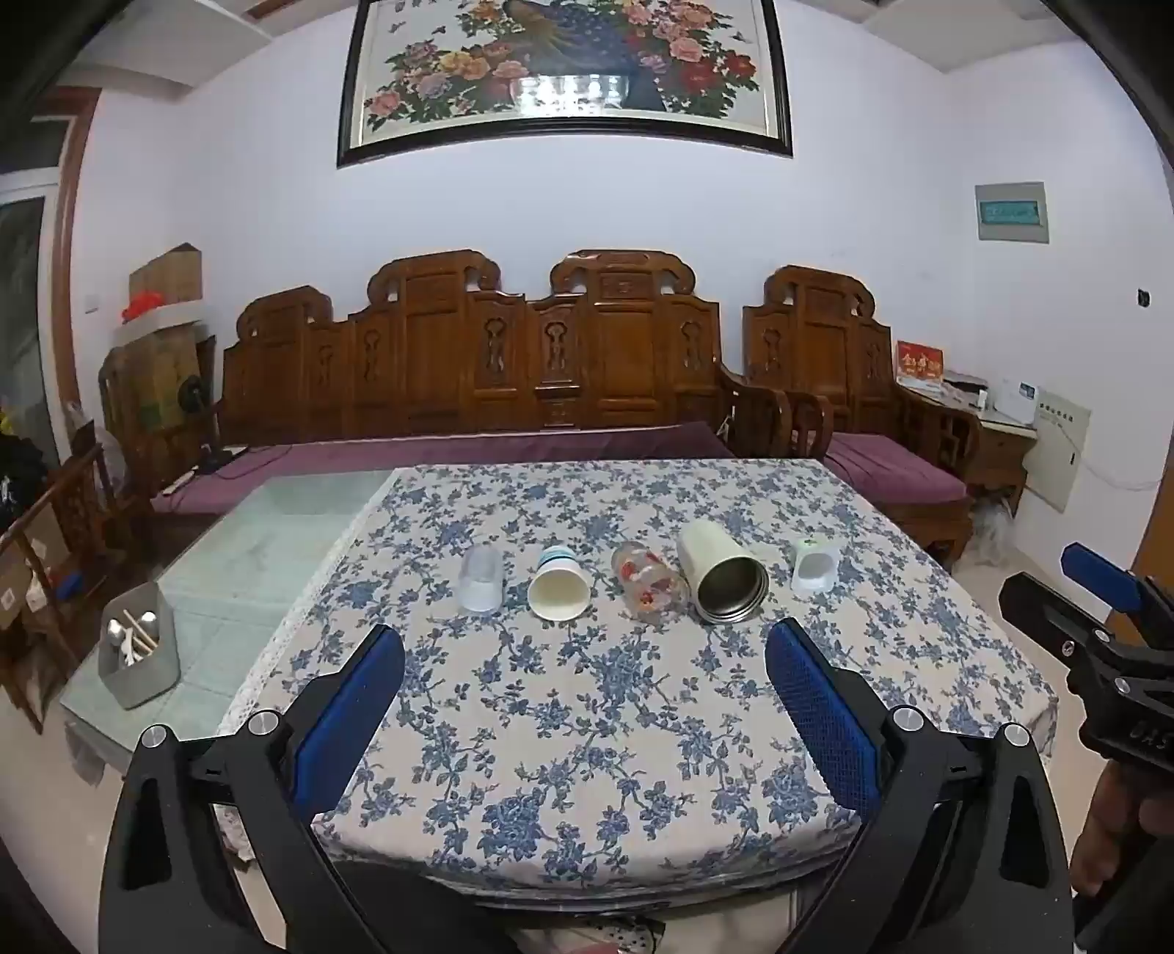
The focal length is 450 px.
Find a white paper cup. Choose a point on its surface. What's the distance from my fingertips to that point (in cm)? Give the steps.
Where the fingertips would meet: at (585, 616), depth ≈ 13.1 cm
White paper cup: at (560, 588), depth ≈ 51.0 cm
Ahead = object depth - fingertip depth = 51.0 - 13.1 = 37.9 cm
Right of the fingertips ≈ -3.0 cm
Down from the fingertips ≈ 6.7 cm
Straight-line distance = sqrt(ahead^2 + right^2 + down^2) = sqrt(37.9^2 + (-3.0)^2 + 6.7^2) = 38.6 cm
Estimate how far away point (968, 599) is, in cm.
48.9
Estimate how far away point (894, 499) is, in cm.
108.5
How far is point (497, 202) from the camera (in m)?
1.380
